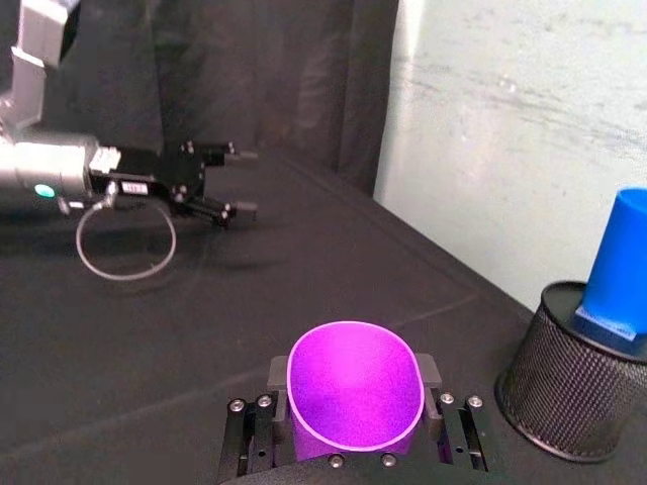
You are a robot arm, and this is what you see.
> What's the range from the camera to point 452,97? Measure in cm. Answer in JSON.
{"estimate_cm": 83.5}
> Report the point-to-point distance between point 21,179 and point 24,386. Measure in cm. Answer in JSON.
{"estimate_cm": 17.1}
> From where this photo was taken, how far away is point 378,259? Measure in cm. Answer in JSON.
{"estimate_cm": 49.8}
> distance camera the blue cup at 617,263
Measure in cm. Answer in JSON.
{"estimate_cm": 24.7}
